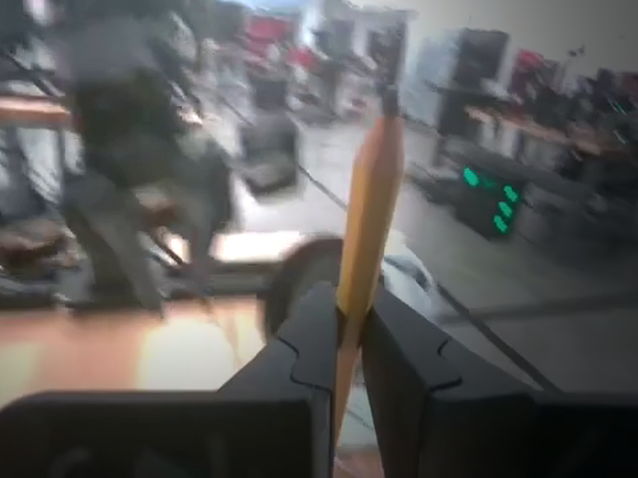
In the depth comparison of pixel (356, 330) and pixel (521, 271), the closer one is pixel (356, 330).
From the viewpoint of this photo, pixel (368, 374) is 0.09m away.
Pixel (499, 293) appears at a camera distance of 2.48m.
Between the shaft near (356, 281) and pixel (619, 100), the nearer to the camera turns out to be the shaft near (356, 281).
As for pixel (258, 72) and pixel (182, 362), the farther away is pixel (258, 72).
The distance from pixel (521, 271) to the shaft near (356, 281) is 2.98m.
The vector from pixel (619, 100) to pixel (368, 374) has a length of 4.06m.
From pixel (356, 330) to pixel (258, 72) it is 4.94m.
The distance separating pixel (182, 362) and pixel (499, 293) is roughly 2.34m.
